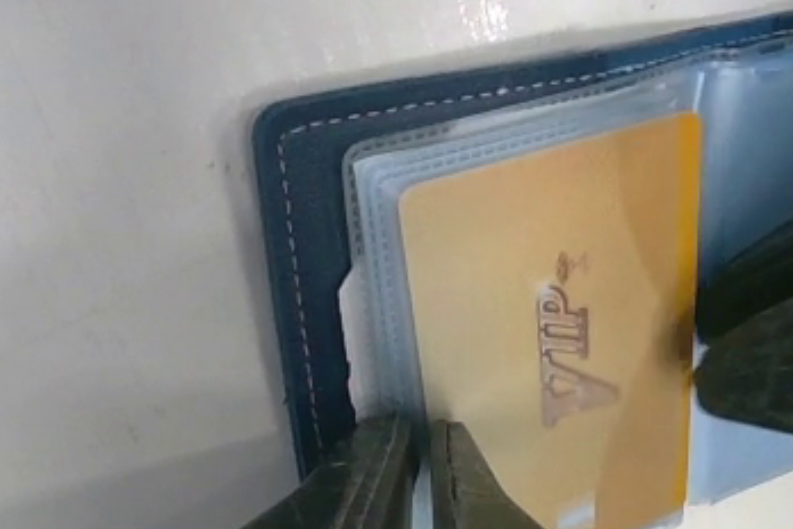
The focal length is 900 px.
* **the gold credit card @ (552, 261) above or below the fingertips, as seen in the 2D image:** above
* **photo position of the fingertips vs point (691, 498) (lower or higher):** higher
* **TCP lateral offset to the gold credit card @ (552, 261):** 1 inch right
